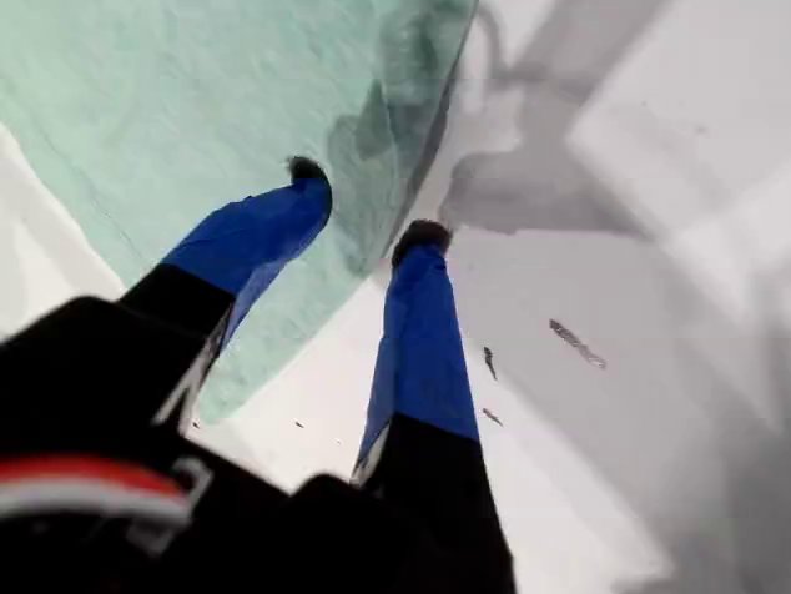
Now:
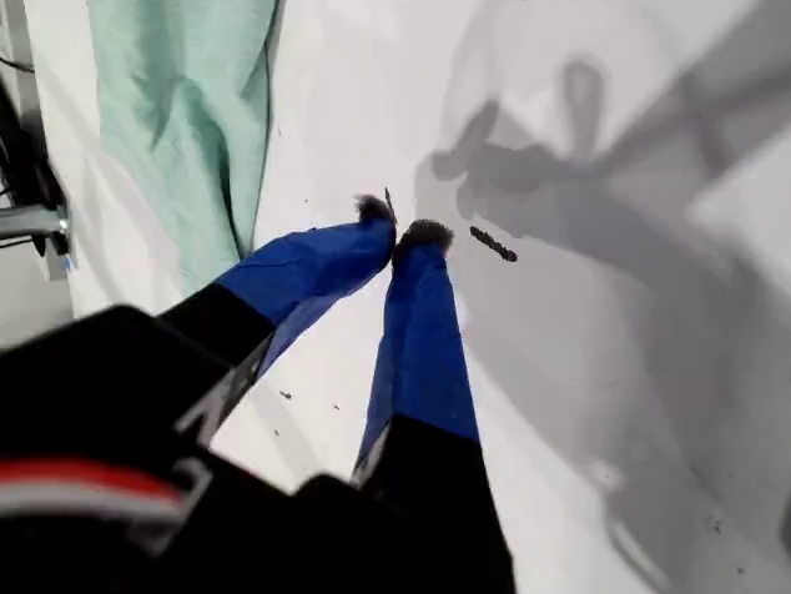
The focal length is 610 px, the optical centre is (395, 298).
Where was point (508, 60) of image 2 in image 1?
[684, 196]
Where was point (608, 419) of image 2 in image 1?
[694, 522]
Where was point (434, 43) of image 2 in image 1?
[586, 144]
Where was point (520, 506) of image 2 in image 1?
[564, 560]
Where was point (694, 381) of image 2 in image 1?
out of view
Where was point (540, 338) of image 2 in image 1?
[638, 444]
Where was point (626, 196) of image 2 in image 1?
[788, 361]
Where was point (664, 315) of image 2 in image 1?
out of view
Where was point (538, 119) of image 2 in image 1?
[704, 262]
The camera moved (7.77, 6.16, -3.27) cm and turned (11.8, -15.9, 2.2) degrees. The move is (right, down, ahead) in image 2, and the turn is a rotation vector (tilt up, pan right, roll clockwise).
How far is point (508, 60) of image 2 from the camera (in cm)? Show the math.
Same point in image 1: (684, 196)
Lens distortion: small
Without the rotation = (684, 196) rotated by (-11.8, 15.9, -2.2) degrees = (920, 299)
Shift in x = 920 - 508 = 412 px
Pixels from centre = 920 - 395 = 525 px
Depth = (focal length · move right - pixels from centre · move ahead) / shift = (610 · 7.77 - 525 · (-3.27)) / 412 = (4739.7 - (-1716.75)) / 412 = 6456.45 / 412 = 15.7 cm
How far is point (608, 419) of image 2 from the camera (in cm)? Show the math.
Same point in image 1: (694, 522)
Lens distortion: small
Without the rotation = (694, 522) rotated by (-11.8, 15.9, -2.2) degrees = (1019, 733)
Shift in x = 1019 - 608 = 411 px
Pixels from centre = 1019 - 395 = 624 px
Depth = (focal length · move right - pixels from centre · move ahead) / shift = (610 · 7.77 - 624 · (-3.27)) / 411 = (4739.7 - (-2040.48)) / 411 = 6780.18 / 411 = 16.5 cm
